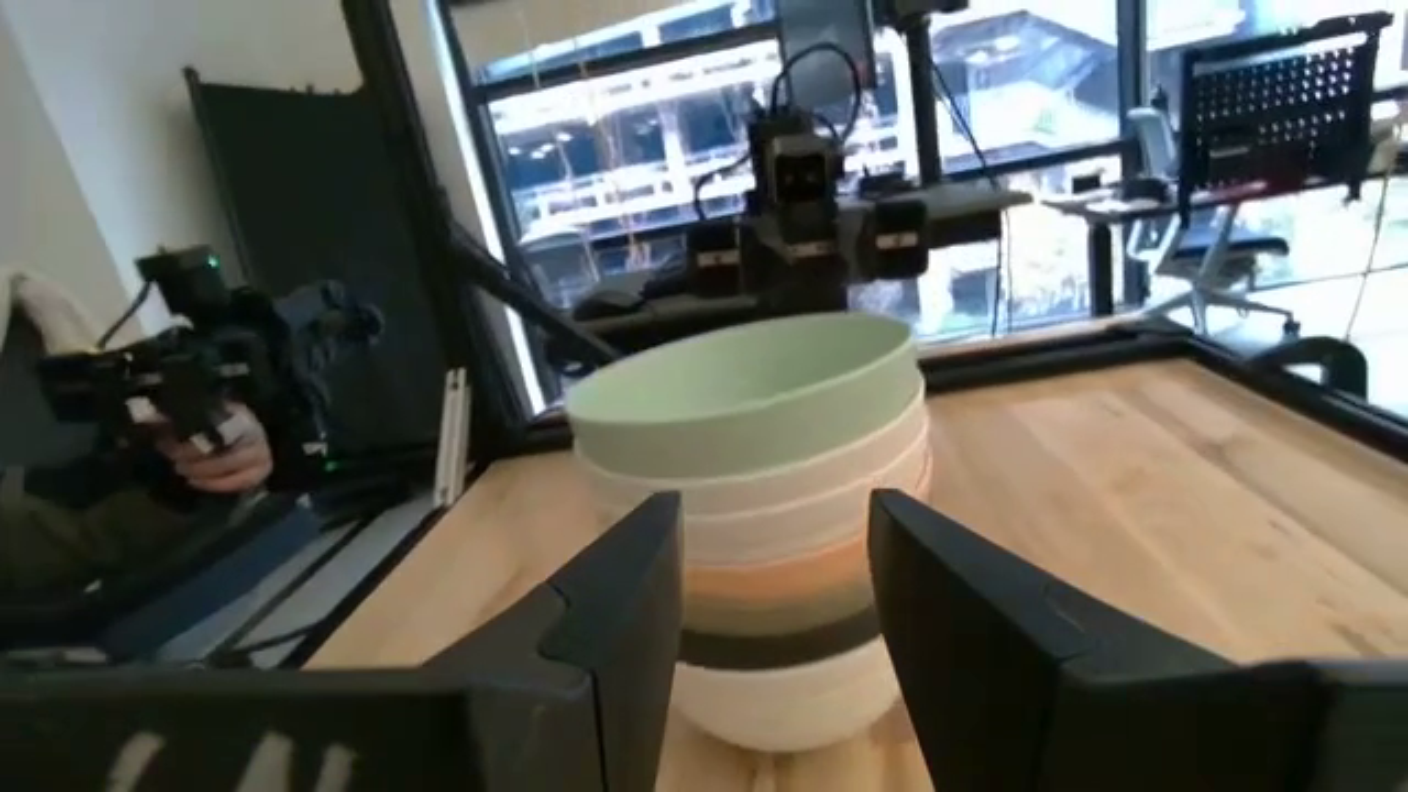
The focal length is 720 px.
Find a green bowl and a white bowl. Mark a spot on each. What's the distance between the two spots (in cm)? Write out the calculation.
Green bowl: pixel (720, 421), depth ≈ 23.7 cm
White bowl: pixel (799, 707), depth ≈ 28.4 cm
Gap in the image plane ≈ 12.0 cm
Depth gap = 28.4 − 23.7 = 4.7 cm
Straight-line distance = √(gap in the image plane² + depth gap²) = √(12.0² + 4.7²) = 12.9 cm
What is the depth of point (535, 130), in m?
3.661
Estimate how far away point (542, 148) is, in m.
3.678
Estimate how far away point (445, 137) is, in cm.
352.7
